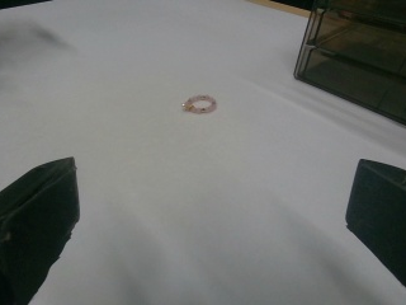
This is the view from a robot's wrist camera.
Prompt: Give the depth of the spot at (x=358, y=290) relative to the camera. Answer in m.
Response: 0.14 m, roughly.

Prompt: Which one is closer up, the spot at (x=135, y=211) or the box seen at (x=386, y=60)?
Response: Should be the spot at (x=135, y=211).

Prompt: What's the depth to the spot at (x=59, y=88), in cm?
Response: Close to 27 cm.

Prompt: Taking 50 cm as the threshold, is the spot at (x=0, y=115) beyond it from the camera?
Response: No

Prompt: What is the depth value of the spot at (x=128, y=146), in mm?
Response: Maybe 211 mm.

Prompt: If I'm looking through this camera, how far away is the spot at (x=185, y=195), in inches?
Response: Roughly 7 in.

